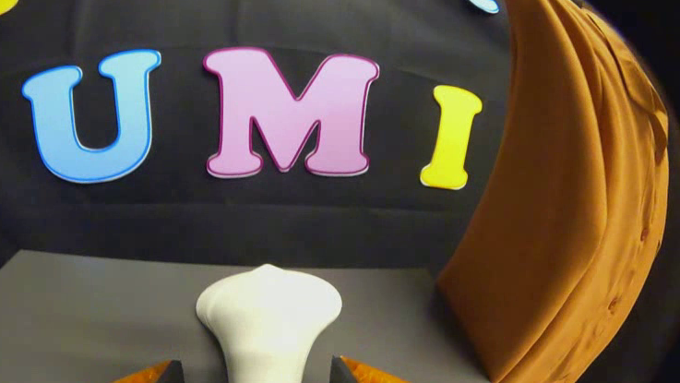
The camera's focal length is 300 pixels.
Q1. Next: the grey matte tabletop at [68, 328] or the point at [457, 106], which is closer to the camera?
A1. grey matte tabletop at [68, 328]

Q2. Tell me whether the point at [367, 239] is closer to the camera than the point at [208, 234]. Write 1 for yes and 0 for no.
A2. 0

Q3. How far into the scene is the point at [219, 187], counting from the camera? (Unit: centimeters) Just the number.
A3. 61.4

